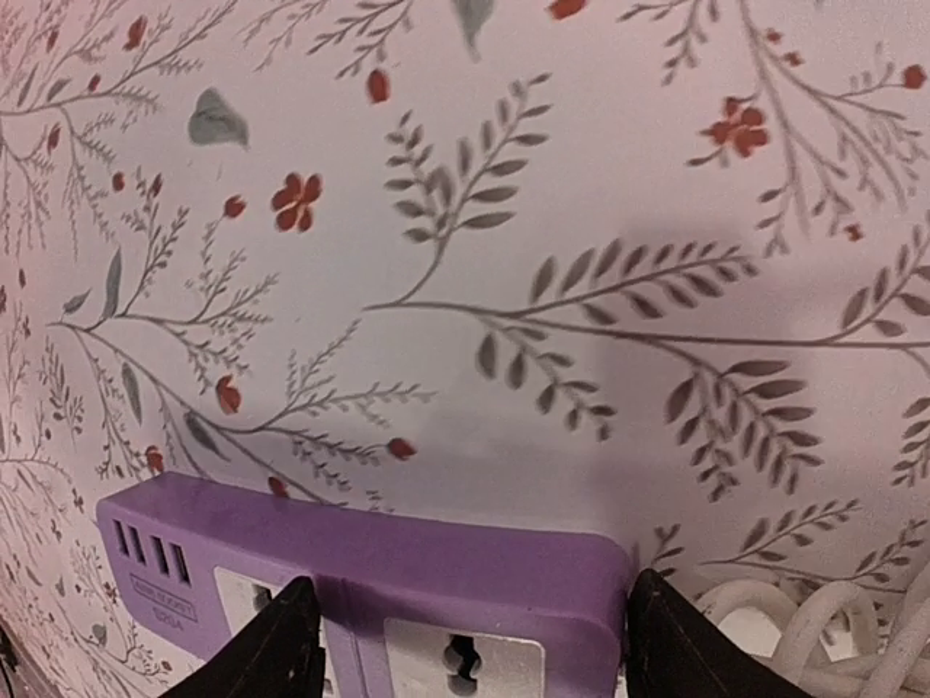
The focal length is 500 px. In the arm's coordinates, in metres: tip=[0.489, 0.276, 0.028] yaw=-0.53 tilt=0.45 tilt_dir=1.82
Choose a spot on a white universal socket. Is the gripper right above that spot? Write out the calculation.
White universal socket: at (512, 672)
Spot straight below the gripper: (473, 601)
Gap right in the picture ≈ 0.011 m
Gap up in the picture ≈ -0.007 m
Picture right, in the arm's axes = (cos(yaw), sin(yaw)) = (cos(-0.53), sin(-0.53)) = (0.863, -0.506)
Picture up, in the arm's axes = (-sin(yaw), cos(yaw)) = (0.506, 0.863)
Move = gap right × picture right + gap up × picture up = 0.011 × (0.863, -0.506) + (-0.007) × (0.506, 0.863) = (0.006, -0.012) m
Goal = tip + move = (0.489, 0.276) + (0.006, -0.012) = (0.495, 0.264) m
Distance to move = √(0.006² + (-0.012)²) = 0.013 m
Lined up (within 0.02 m)? 0.013 < 0.02, so yes
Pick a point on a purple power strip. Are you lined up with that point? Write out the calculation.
Purple power strip: at (550, 589)
Spot straight below the gripper: (473, 601)
Gap right in the picture ≈ 0.016 m
Gap up in the picture ≈ 0.008 m
Picture right, in the arm's axes = (cos(yaw), sin(yaw)) = (cos(-0.53), sin(-0.53)) = (0.863, -0.506)
Picture up, in the arm's axes = (-sin(yaw), cos(yaw)) = (0.506, 0.863)
Move = gap right × picture right + gap up × picture up = 0.016 × (0.863, -0.506) + 0.008 × (0.506, 0.863) = (0.018, -0.001) m
Goal = tip + move = (0.489, 0.276) + (0.018, -0.001) = (0.507, 0.275) m
Distance to move = √(0.018² + (-0.001)²) = 0.018 m
Lined up (within 0.02 m)? 0.018 < 0.02, so yes
